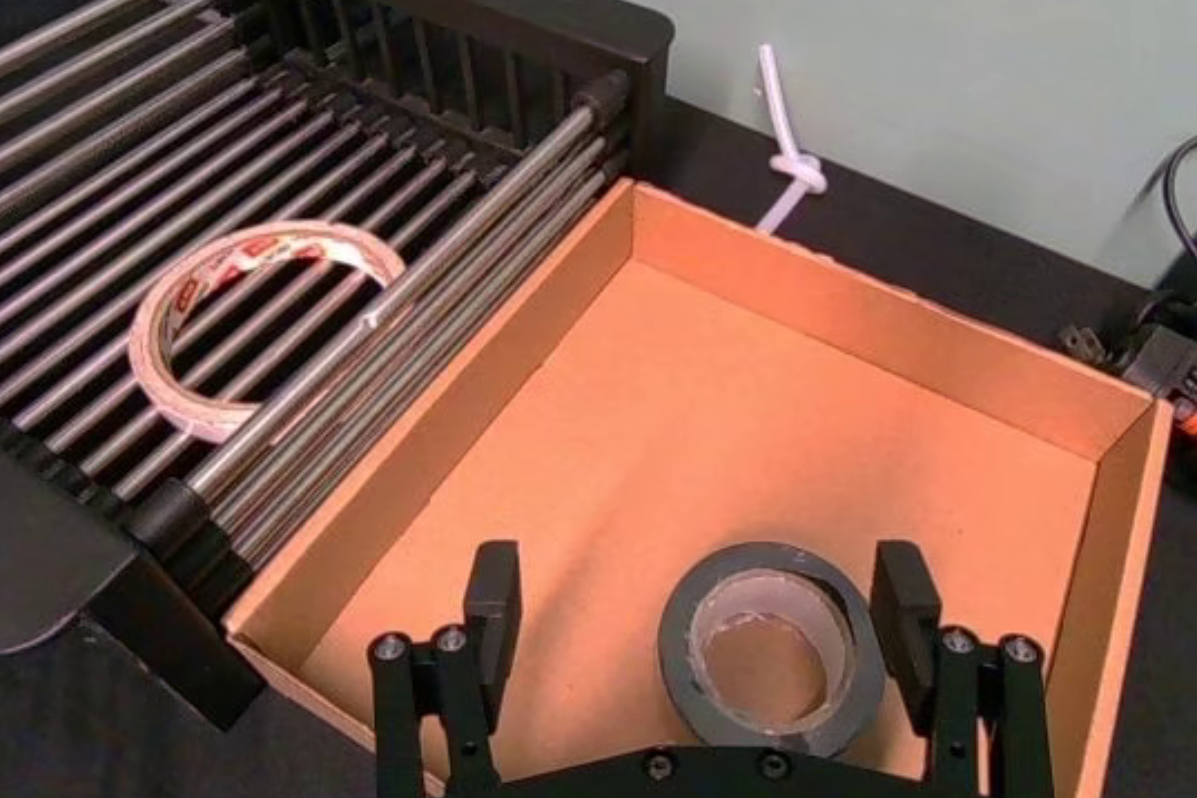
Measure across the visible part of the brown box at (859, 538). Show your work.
Real size ≈ 20.9 cm
Edges: (380, 442), (1138, 594)
Size in pixels = √((1138 − 380)² + (594 − 442)²) = 773 px
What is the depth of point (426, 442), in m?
0.263
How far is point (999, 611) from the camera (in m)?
0.263
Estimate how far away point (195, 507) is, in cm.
19.5
